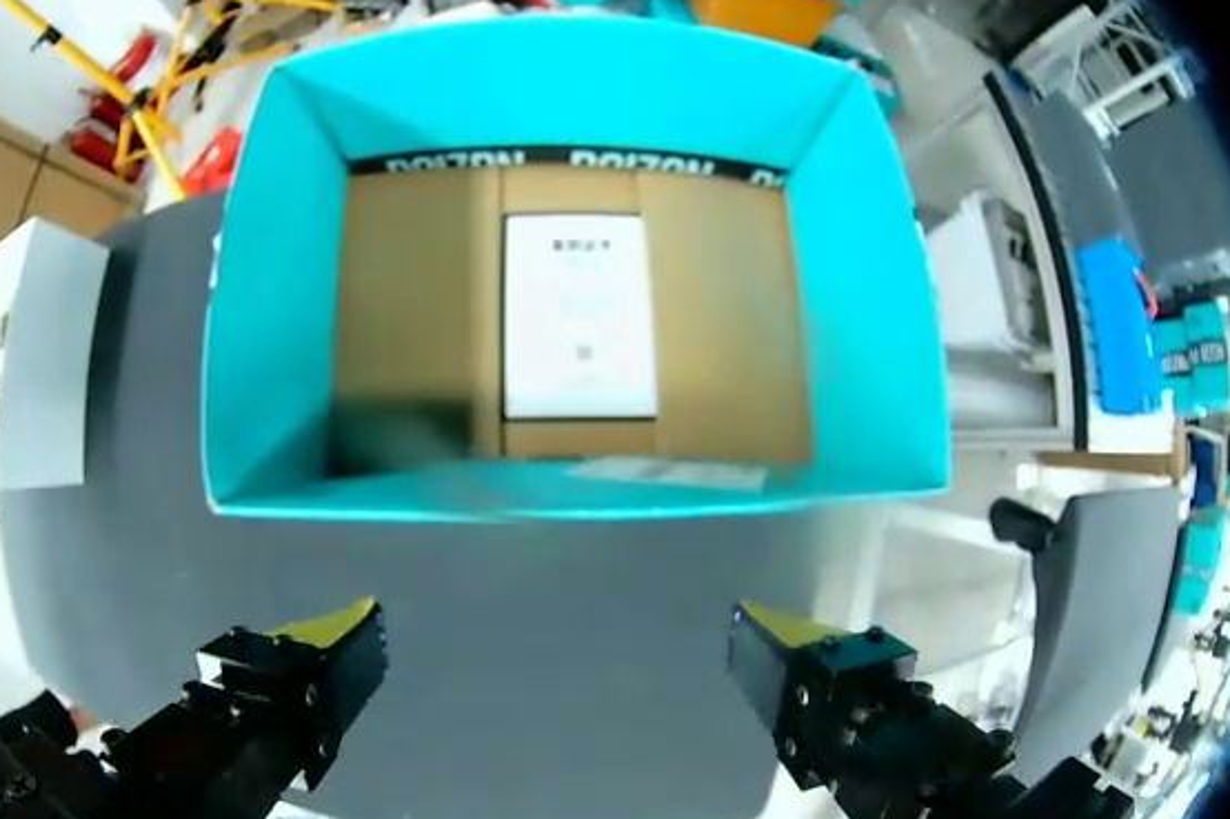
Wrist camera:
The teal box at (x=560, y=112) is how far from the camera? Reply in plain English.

It's 11.0 inches away.

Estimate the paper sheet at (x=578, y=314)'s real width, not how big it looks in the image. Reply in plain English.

It's about 4.5 inches across.

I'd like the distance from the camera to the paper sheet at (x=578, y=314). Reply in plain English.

Looks like 13.7 inches.

